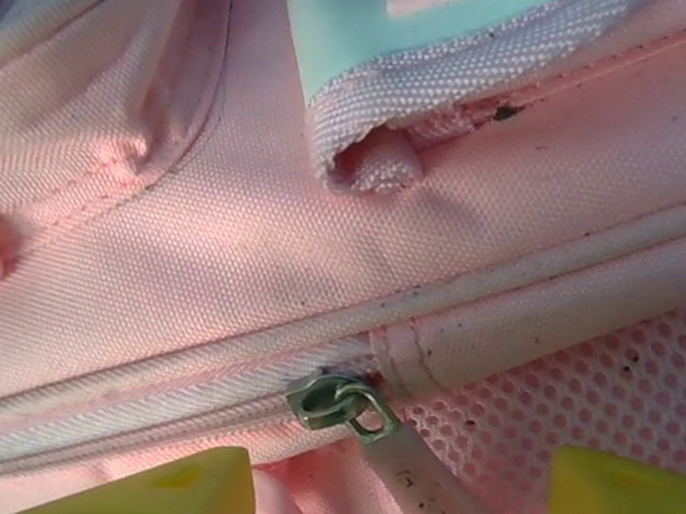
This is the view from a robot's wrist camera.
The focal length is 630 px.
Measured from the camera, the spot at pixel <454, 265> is 96 mm away.
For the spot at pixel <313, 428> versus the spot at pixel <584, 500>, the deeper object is the spot at pixel <313, 428>.
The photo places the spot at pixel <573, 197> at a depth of 90 mm.
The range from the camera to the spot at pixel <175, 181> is 110 mm.
